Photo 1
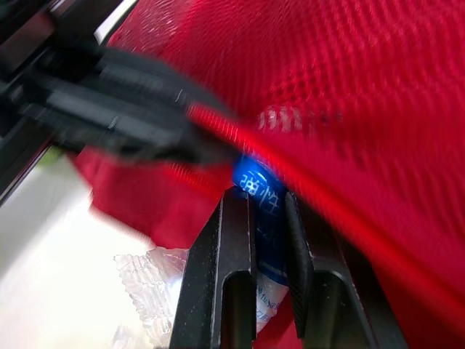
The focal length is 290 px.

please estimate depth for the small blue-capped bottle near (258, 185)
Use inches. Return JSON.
{"value_in": 3.0}

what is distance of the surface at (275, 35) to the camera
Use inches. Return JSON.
{"value_in": 4.6}

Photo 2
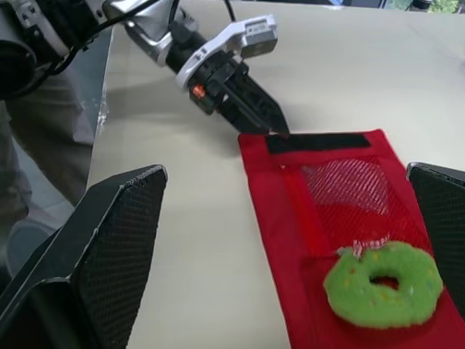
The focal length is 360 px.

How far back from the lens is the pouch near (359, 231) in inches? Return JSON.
{"value_in": 12.5}

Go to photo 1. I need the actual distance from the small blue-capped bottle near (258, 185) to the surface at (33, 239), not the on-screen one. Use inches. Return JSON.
{"value_in": 7.4}

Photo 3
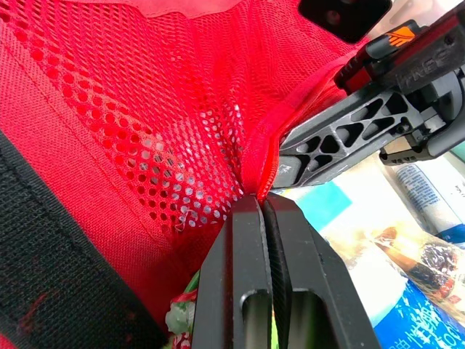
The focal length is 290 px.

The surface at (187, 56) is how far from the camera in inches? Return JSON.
{"value_in": 6.2}

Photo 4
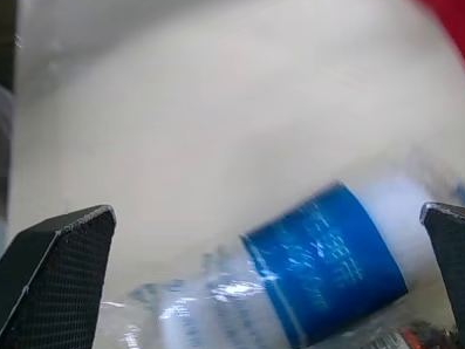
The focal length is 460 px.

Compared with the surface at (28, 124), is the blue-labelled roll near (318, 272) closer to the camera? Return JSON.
{"value": true}

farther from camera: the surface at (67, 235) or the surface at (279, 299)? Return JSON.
{"value": "surface at (279, 299)"}

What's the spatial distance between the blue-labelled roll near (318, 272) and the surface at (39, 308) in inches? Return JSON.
{"value_in": 2.9}

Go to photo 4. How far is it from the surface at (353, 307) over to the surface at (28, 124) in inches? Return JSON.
{"value_in": 7.2}

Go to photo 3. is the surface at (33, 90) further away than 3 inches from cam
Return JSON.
{"value": true}

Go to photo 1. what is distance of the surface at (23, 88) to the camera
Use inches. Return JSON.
{"value_in": 3.3}

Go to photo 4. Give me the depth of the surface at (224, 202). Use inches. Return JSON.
{"value_in": 6.4}

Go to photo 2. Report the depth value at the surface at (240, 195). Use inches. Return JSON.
{"value_in": 13.7}

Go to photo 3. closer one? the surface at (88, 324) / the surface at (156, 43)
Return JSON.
{"value": "surface at (88, 324)"}

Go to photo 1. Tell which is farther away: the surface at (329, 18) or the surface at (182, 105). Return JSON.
{"value": "surface at (329, 18)"}

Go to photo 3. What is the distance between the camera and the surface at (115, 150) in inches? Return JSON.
{"value_in": 4.0}

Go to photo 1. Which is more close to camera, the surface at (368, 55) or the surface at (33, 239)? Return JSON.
{"value": "surface at (368, 55)"}

